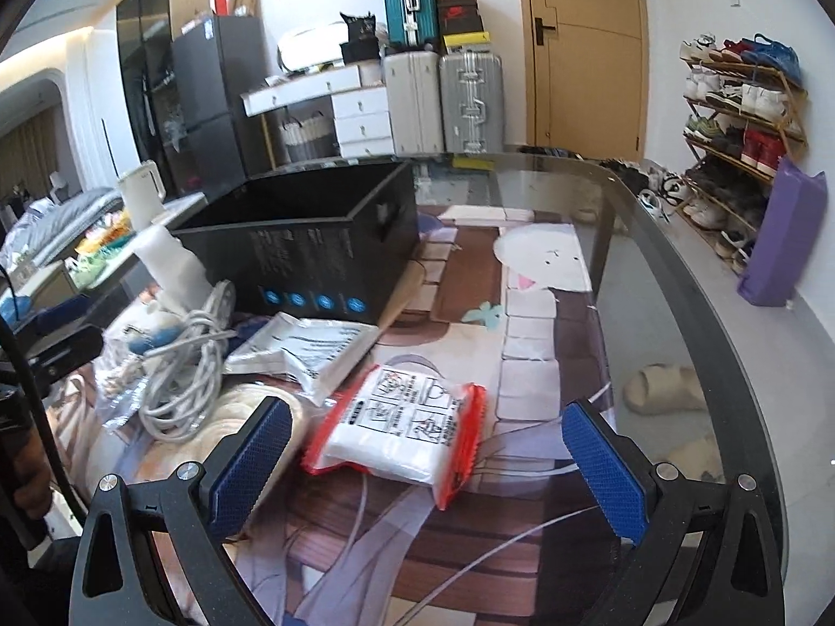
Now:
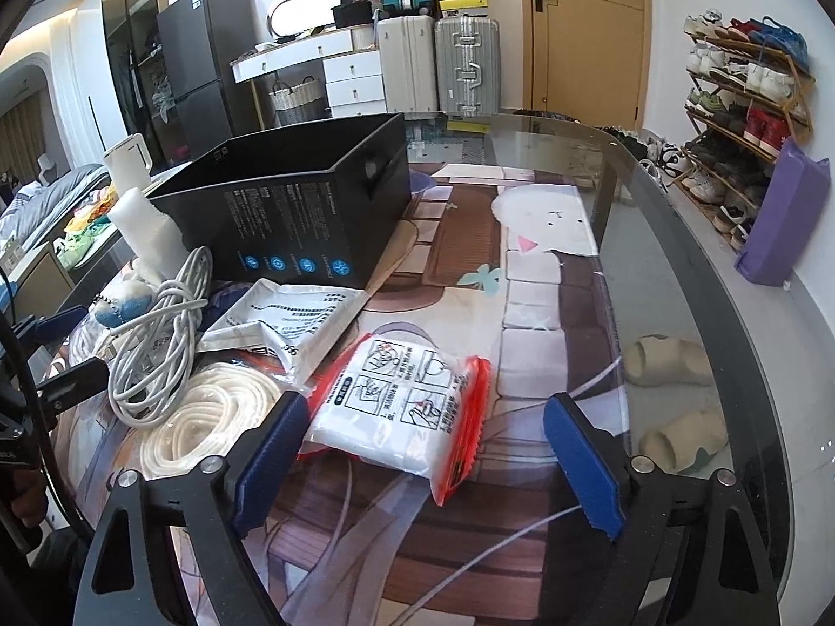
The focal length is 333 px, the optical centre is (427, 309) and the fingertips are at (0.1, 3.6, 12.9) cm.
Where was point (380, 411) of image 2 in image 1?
[389, 429]
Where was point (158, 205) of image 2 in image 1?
[182, 241]
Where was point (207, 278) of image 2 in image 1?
[230, 310]
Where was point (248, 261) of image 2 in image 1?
[269, 296]
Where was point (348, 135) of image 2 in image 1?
[361, 184]
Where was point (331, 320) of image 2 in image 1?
[347, 351]
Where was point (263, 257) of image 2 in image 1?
[284, 293]
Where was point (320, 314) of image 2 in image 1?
[337, 345]
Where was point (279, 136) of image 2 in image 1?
[297, 181]
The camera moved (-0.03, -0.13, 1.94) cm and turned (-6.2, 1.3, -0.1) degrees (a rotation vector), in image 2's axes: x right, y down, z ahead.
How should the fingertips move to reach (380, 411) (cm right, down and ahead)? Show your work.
Same point in image 1: (389, 429)
Lens distortion: too large to triangulate
Depth by eye ≈ 10.7 cm
Right of the camera ≈ -1.6 cm
Down from the camera ≈ 3.4 cm
From the fingertips = (right, down, depth) - fingertips = (-1.6, 3.4, 10.7) - (0.1, 3.6, 12.9) = (-1.7, -0.2, -2.2) cm
Would the fingertips close on that exact spot? yes
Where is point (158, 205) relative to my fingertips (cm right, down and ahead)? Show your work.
Same point in image 1: (182, 241)
Lens distortion: too large to triangulate
Depth by eye ≈ 16.4 cm
Right of the camera ≈ -18.5 cm
Down from the camera ≈ -7.2 cm
From the fingertips = (right, down, depth) - fingertips = (-18.5, -7.2, 16.4) - (0.1, 3.6, 12.9) = (-18.6, -10.8, 3.5) cm
Would the fingertips close on that exact spot? no
